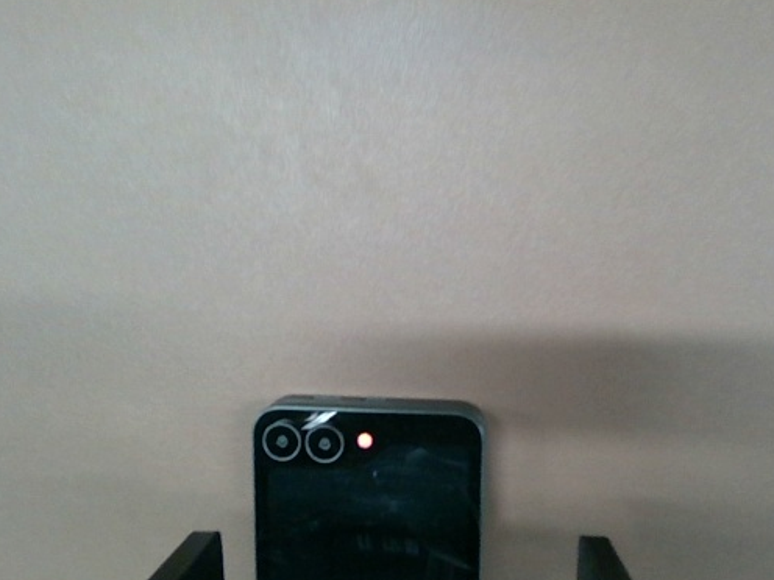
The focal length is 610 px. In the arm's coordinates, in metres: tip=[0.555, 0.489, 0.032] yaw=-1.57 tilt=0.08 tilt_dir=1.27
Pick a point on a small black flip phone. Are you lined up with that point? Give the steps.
Small black flip phone: pixel (369, 529)
Spot straight below the gripper: (415, 518)
Offset right in the picture ≈ -0.014 m
Offset up in the picture ≈ -0.004 m
Picture right, in the arm's axes = (cos(yaw), sin(yaw)) = (cos(-1.57), sin(-1.57)) = (0.001, -1.000)
Picture up, in the arm's axes = (-sin(yaw), cos(yaw)) = (1.000, 0.001)
Move = offset right × picture right + offset up × picture up = -0.014 × (0.001, -1.000) + (-0.004) × (1.000, 0.001) = (-0.004, 0.014) m
Target = tip + move = (0.555, 0.489) + (-0.004, 0.014) = (0.551, 0.503) m
Distance to move = √((-0.004)² + 0.014²) = 0.015 m
Lined up (within 0.02 m)? 0.015 < 0.02, so yes
